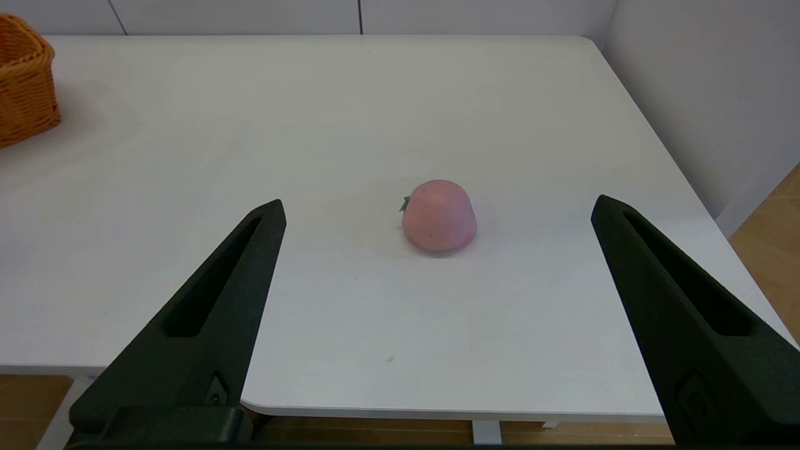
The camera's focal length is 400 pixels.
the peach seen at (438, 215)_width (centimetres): 6.0
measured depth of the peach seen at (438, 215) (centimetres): 31.6
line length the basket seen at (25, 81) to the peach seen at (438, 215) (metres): 0.463
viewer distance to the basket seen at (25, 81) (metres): 0.425
